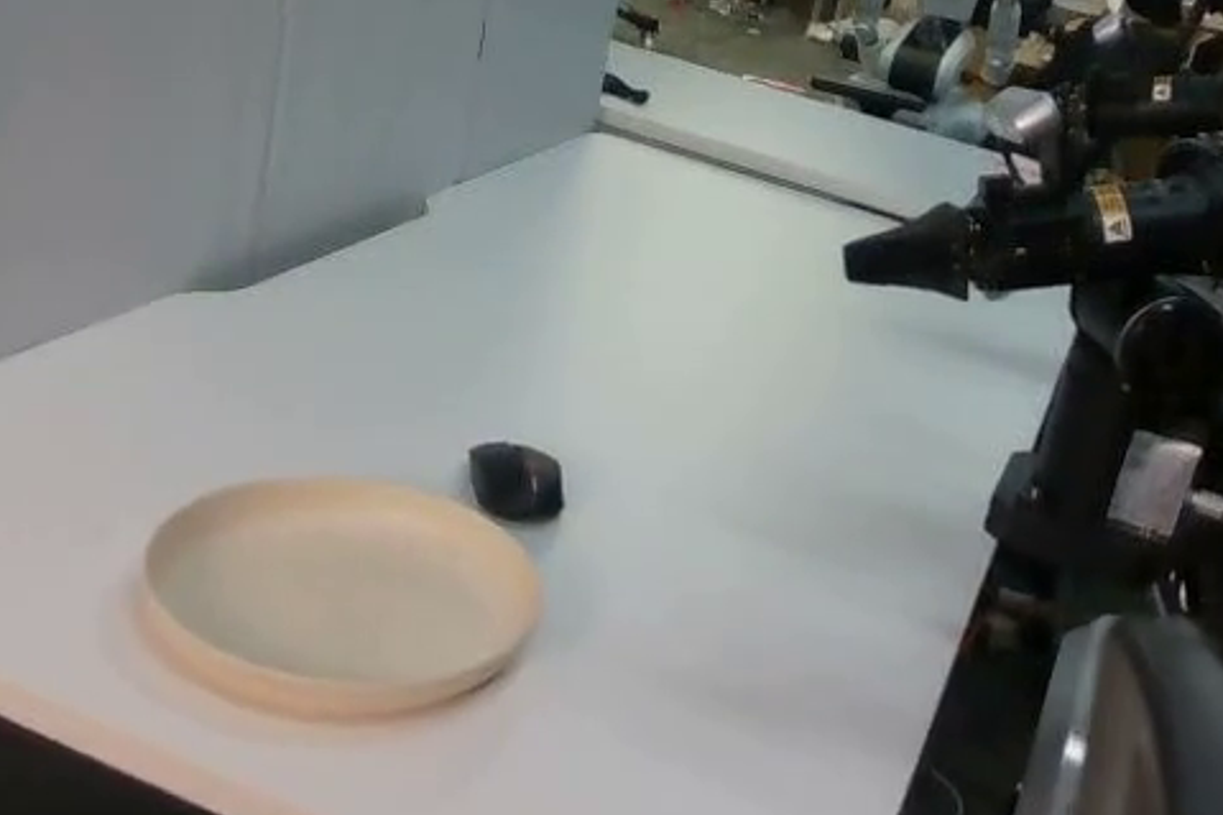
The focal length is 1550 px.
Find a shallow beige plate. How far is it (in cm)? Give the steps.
Location: (338, 596)
Opposite edges: (139, 599), (542, 599)
Span in pixels = 542 − 139 = 403 px
True span ≈ 20.6 cm
Distance = focal length × true span ÷ span in pixels = 1550 × 20.6 ÷ 403 = 79.2 cm
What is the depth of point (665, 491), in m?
1.033
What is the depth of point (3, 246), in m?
0.990
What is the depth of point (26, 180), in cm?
99.2
